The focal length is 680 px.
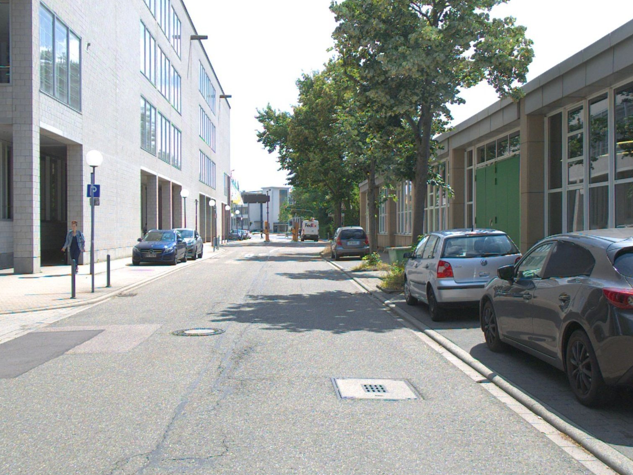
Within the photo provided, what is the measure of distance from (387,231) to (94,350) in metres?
36.6

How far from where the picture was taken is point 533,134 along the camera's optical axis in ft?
57.3

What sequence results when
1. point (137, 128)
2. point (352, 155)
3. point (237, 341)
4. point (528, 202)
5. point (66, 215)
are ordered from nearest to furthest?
1. point (237, 341)
2. point (528, 202)
3. point (352, 155)
4. point (66, 215)
5. point (137, 128)

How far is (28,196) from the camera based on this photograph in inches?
879

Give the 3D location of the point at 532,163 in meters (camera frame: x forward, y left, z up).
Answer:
(17.47, -5.54, 1.82)

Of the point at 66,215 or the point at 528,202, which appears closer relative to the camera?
the point at 528,202

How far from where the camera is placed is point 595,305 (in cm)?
580

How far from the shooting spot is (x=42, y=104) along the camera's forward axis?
2315 centimetres

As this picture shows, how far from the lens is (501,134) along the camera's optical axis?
2118 centimetres

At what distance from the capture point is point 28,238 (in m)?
22.4

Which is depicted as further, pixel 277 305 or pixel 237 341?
pixel 277 305

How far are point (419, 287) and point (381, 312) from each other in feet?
6.19

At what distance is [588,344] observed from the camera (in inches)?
234

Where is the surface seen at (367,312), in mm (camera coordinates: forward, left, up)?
(13112, -978, -1371)

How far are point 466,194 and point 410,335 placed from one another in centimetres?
1580

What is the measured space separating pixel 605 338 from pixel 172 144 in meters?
46.7

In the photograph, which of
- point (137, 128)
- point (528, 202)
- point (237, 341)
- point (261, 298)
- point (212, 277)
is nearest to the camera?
point (237, 341)

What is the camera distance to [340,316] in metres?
12.4

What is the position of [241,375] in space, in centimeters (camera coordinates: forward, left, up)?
(733, 81, -142)

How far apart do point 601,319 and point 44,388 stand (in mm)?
5215

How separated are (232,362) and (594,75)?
32.0 ft

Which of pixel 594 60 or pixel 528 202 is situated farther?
pixel 528 202

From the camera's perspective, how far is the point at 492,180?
2214 centimetres
